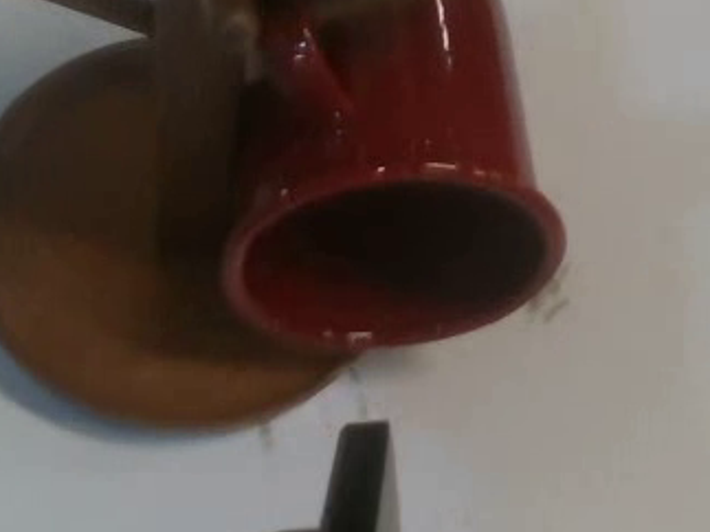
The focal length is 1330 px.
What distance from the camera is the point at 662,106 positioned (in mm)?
521

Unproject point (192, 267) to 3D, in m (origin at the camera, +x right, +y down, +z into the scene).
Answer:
(-0.054, 0.000, 0.445)

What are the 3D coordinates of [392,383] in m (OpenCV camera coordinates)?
(0.013, 0.040, 0.455)

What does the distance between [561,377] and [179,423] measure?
0.134m

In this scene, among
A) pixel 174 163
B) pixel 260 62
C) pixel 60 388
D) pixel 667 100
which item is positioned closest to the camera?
pixel 260 62

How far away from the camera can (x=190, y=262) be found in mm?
445

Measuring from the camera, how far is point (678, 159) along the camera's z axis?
0.512m

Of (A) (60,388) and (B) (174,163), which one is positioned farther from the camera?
(A) (60,388)

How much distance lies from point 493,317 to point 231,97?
0.357 feet

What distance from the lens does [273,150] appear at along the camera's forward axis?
359mm

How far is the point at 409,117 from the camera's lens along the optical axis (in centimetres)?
35.2

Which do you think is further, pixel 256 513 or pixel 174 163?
pixel 256 513

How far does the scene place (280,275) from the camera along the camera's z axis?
0.404 m

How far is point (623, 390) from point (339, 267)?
117mm

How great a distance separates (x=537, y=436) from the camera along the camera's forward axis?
454 mm

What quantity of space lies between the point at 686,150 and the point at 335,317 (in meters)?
0.181

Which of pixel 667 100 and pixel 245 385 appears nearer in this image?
pixel 245 385

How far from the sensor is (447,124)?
0.353 metres

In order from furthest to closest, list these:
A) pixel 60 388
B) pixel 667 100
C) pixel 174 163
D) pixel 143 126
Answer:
pixel 667 100, pixel 143 126, pixel 60 388, pixel 174 163

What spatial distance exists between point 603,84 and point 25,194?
0.741 ft

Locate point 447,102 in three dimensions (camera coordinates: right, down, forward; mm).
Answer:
(25, -45, 359)

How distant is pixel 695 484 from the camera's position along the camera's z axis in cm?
45.4

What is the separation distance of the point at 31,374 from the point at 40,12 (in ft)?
0.495
